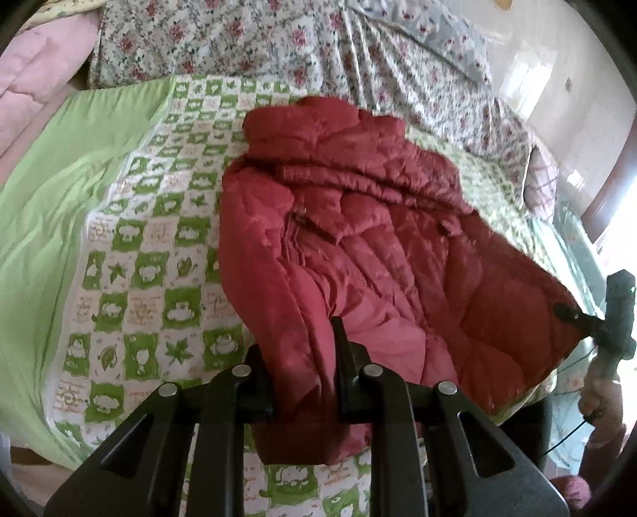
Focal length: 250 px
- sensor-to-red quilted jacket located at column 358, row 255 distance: 0.278 meters
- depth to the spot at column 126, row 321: 0.189 meters
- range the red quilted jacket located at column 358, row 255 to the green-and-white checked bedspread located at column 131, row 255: 0.262 meters
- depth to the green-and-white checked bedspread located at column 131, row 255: 0.227 meters
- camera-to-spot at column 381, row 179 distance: 0.344 meters
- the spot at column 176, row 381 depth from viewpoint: 0.176 meters
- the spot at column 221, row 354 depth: 0.201 meters
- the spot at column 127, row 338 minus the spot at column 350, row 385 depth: 0.107 meters
